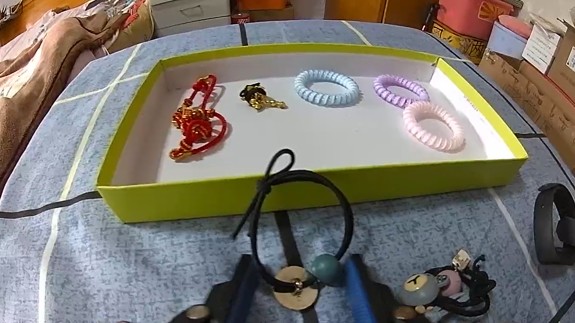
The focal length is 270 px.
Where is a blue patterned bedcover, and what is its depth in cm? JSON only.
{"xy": [78, 257], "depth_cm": 11.4}
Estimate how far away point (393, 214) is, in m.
0.145
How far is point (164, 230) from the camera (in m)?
0.131
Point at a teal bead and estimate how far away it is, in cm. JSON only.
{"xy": [326, 266], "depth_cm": 11.4}
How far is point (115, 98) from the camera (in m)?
0.210
